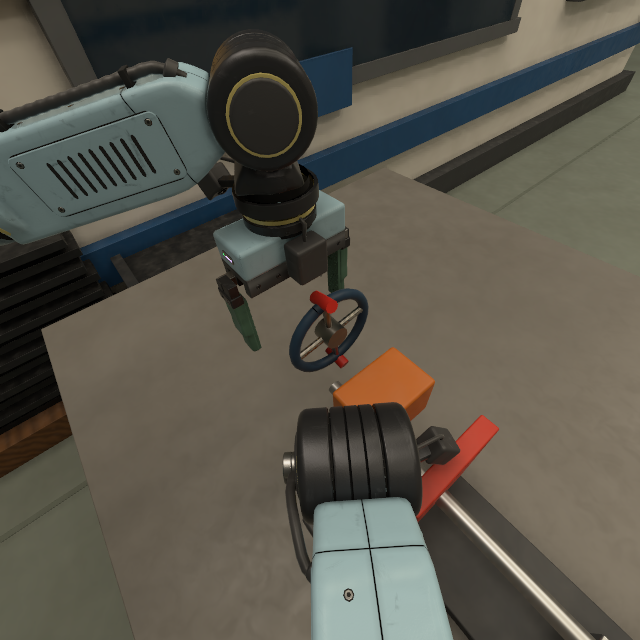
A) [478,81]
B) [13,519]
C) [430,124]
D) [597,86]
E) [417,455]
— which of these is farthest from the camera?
[597,86]

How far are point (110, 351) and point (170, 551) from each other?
0.38m

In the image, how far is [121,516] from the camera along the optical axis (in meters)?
0.44

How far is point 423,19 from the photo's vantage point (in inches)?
63.05

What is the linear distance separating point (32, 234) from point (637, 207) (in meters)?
3.21

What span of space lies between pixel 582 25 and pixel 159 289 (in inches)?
149.38

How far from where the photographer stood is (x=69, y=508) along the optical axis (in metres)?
1.24

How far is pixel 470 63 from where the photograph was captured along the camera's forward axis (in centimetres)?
205.3

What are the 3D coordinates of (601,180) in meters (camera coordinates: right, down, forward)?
(2.144, -1.062, 2.530)

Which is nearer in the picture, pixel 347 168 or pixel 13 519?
pixel 13 519

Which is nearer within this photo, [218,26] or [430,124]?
[218,26]

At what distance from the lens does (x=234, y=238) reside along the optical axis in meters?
0.27

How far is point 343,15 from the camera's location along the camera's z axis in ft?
4.43

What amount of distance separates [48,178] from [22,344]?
1316 mm

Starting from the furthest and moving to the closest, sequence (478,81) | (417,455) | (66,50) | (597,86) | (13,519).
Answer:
(597,86)
(478,81)
(13,519)
(66,50)
(417,455)

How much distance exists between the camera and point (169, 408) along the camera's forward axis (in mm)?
544

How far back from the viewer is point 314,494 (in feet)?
0.59

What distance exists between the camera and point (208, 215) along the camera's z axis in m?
1.46

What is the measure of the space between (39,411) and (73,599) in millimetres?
699

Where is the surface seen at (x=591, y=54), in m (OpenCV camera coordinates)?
(2.325, -2.274, 2.845)

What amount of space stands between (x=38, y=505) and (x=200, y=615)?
133.5 centimetres

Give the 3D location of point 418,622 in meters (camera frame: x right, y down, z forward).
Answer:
(0.037, 0.113, 0.124)

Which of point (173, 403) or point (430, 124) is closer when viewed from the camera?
point (173, 403)
